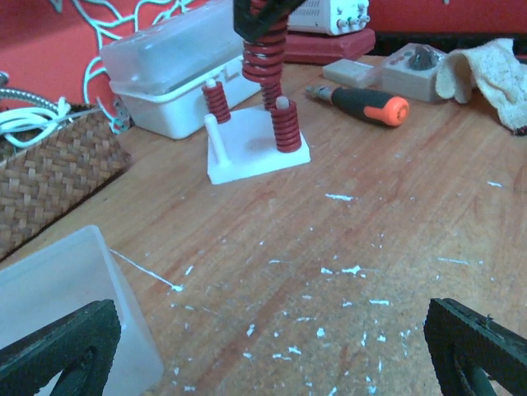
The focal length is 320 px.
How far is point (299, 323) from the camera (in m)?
0.23
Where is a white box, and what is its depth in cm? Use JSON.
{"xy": [76, 272], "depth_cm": 24.9}
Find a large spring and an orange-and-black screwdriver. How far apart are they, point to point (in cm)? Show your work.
Large spring: at (264, 55), depth ≈ 21.6 cm
Orange-and-black screwdriver: at (374, 106), depth ≈ 38.7 cm
Offset across the image ≈ 13.1 cm
Depth offset = 38.7 − 21.6 = 17.1 cm
Total distance = √(offset across the image² + depth offset²) = √(13.1² + 17.1²) = 21.5 cm
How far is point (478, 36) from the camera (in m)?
0.54
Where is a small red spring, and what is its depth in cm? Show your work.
Position in the image: (212, 90)
Opposite edges: (210, 80), (222, 122)
Size in the image = √((222 − 210)² + (122 − 80)²) = 44 px
Physical size ≈ 5.8 cm
Distance = focal length × physical size ÷ size in the image = 320 × 5.8 ÷ 44 = 42.2 cm
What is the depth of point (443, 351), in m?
0.09
